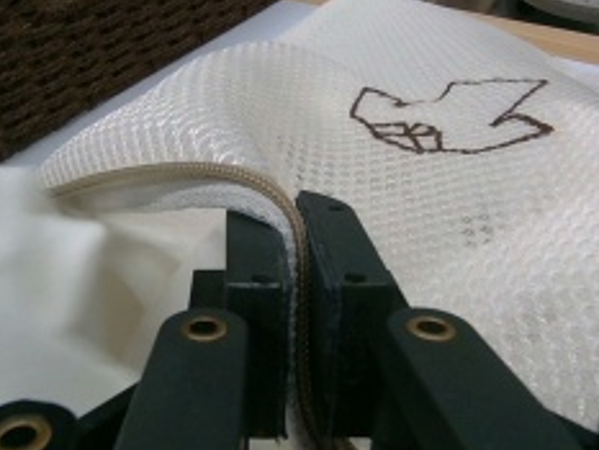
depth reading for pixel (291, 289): 90 mm
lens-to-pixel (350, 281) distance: 81 mm
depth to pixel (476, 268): 186 mm
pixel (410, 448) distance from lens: 70 mm
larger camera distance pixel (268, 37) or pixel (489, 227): Pixel (268, 37)
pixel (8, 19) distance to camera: 272 mm
